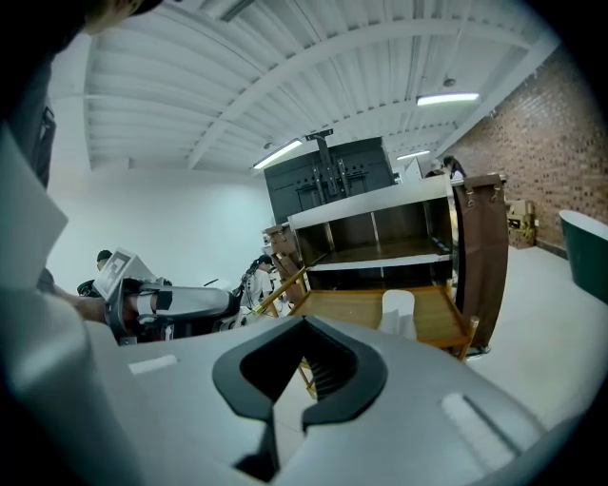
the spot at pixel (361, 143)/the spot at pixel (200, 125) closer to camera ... spot at pixel (361, 143)
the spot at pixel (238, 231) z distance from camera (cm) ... 317.3
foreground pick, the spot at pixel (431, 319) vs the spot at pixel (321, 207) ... spot at pixel (431, 319)
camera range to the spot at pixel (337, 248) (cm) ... 114.3
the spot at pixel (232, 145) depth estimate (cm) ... 244.1
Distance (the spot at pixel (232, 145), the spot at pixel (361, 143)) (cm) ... 258.9
